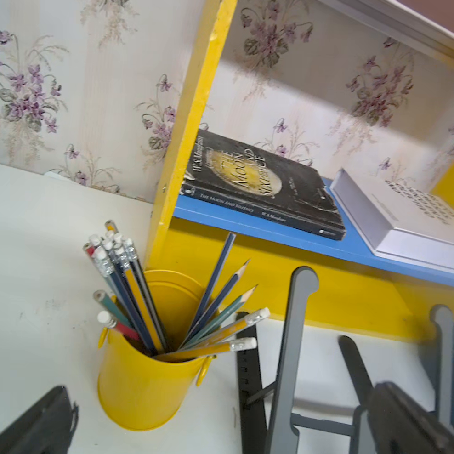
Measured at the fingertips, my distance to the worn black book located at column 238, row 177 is 32.0 cm.
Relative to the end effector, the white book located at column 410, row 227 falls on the right.
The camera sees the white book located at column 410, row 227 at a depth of 40.0 cm.
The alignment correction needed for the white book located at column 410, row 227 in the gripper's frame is 23.9 cm right and 9.8 cm down.
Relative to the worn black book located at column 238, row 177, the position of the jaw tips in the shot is lower.
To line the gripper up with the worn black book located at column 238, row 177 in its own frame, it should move 1.6 cm right and 4.3 cm down.
